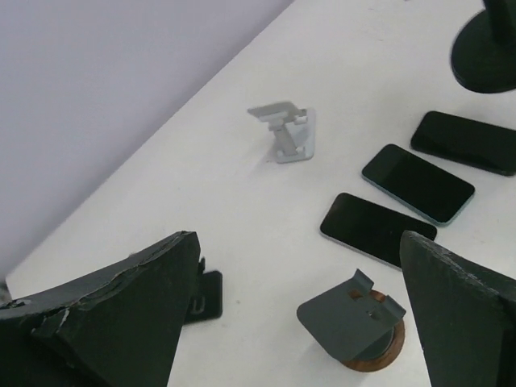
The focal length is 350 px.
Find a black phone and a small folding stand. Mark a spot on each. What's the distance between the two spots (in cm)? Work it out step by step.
Black phone: pixel (406, 176), depth ~ 49.3 cm
Small folding stand: pixel (350, 318), depth ~ 34.4 cm
Gap across the image ~ 17.9 cm
Depth gap = 49.3 - 34.4 = 14.9 cm
Straight-line distance = sqrt(gap across the image**2 + depth gap**2) = sqrt(17.9**2 + 14.9**2) = 23.3 cm
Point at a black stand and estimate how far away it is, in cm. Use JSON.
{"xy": [513, 42], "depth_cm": 34.2}
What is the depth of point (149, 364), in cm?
10.4
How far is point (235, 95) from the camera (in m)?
0.716
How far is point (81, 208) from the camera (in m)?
0.704
